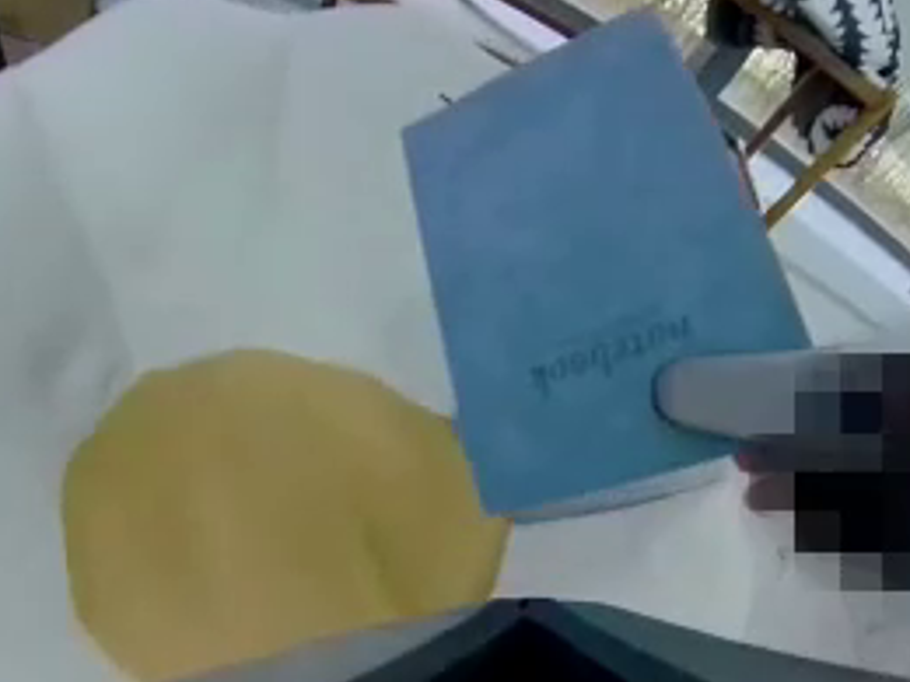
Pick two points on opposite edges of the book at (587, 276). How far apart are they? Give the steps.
Actual span ≈ 14.6 cm
Edges: (443, 329), (758, 214)
Apparent span = √((758 − 443)² + (329 − 214)²) = 335 px
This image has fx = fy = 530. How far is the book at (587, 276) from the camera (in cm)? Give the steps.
Distance = focal length × actual span ÷ apparent span = 530 × 14.6 ÷ 335 = 23.1 cm
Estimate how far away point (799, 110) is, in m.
0.772
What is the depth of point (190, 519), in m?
0.370
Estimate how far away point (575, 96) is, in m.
0.228
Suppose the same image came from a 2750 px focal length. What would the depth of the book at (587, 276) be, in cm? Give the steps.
Distance = focal length × actual span ÷ apparent span = 2750 × 14.6 ÷ 335 = 119.9 cm
